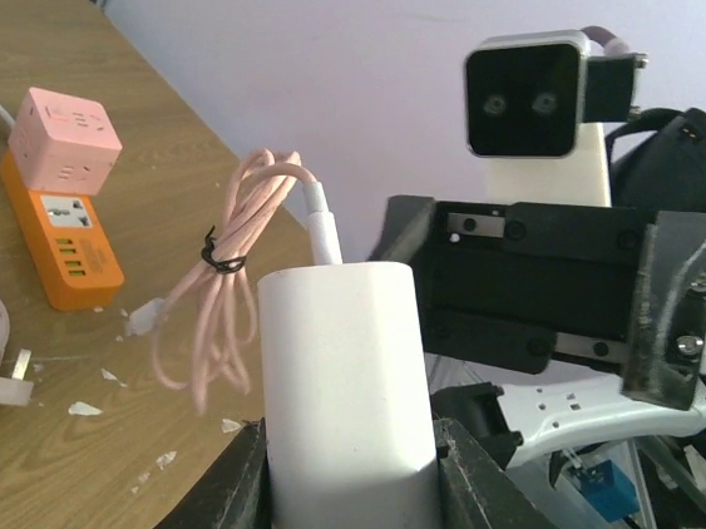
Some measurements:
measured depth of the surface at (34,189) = 15.8 inches
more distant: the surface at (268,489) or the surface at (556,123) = the surface at (556,123)
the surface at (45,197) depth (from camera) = 15.9 inches
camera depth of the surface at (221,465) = 3.0 inches
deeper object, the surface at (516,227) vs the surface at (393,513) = the surface at (516,227)
